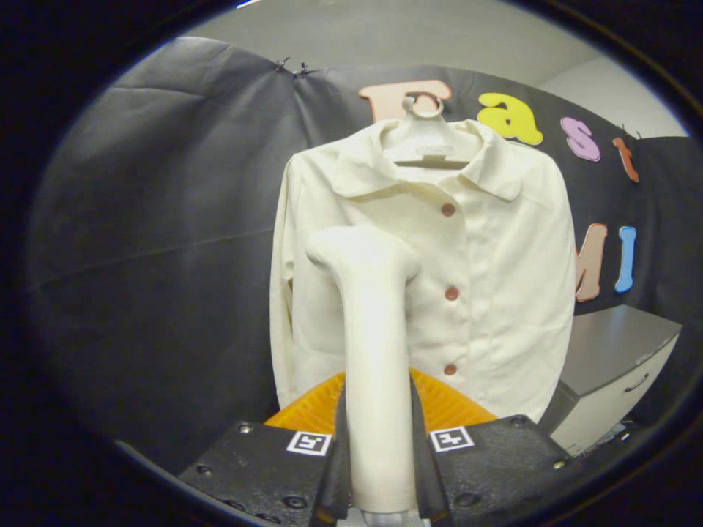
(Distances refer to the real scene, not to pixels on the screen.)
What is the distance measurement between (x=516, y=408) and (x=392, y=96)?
2.873 feet

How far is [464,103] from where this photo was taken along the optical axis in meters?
0.511

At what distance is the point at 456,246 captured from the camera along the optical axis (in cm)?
24.1

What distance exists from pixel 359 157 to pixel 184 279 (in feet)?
1.131

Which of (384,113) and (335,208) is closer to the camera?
(335,208)

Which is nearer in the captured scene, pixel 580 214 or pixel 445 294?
pixel 445 294

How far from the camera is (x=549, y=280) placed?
0.215 metres

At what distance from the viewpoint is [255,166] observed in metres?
0.463

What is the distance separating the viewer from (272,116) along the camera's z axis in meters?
0.490

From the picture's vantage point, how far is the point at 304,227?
28.0 centimetres

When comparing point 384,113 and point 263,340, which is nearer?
point 263,340

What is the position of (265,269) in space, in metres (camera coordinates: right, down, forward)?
(-0.180, 0.013, 0.478)

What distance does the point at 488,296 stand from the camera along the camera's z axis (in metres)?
0.232

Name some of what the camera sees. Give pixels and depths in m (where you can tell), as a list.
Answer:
- pale hanger [425, 139]
- shirt [426, 273]: 0.249 m
- garment steamer [372, 350]
- dark cloth wall [157, 256]
- grey-topped cabinet [615, 373]

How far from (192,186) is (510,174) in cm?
49.5

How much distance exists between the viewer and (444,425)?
0.222ft

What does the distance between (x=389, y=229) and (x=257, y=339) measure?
1.194ft

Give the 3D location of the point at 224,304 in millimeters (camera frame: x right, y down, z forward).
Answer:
(-238, 83, 395)
